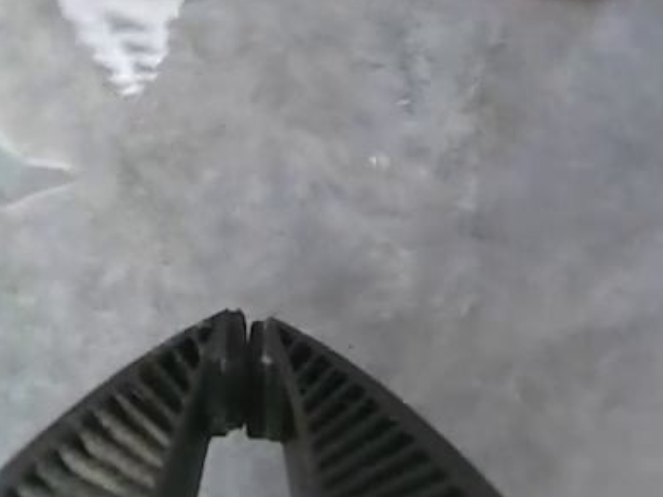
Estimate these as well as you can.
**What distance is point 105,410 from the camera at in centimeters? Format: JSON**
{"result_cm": 10}

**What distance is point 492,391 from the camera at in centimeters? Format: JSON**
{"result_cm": 15}

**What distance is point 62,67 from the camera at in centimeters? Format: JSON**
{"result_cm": 15}

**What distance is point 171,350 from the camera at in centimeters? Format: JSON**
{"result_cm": 12}

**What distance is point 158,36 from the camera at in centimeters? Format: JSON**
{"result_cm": 16}

